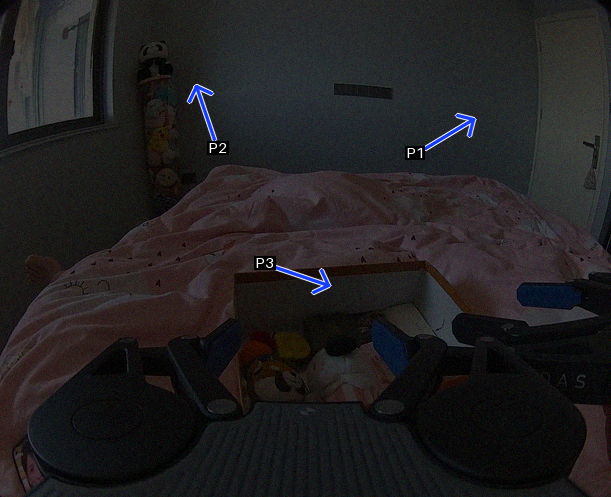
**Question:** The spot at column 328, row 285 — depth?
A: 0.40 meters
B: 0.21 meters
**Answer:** A

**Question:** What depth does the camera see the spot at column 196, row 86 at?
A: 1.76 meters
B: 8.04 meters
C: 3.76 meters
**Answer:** A

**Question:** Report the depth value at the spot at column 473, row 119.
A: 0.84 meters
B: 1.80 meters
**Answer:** B

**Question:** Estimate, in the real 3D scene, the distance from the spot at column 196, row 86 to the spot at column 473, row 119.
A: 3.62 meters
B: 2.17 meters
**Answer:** B

